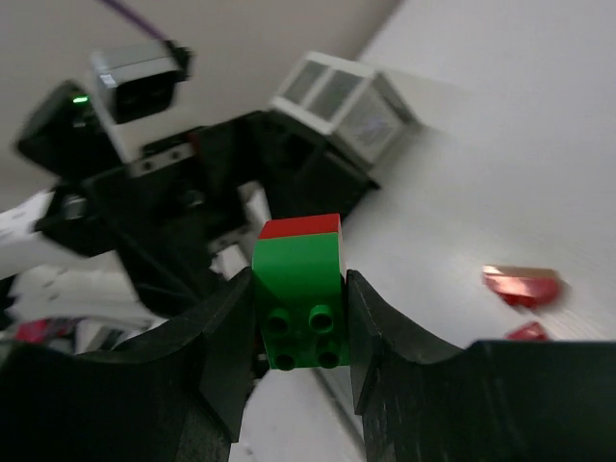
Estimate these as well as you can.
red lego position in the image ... <300, 227>
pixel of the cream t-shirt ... not in frame
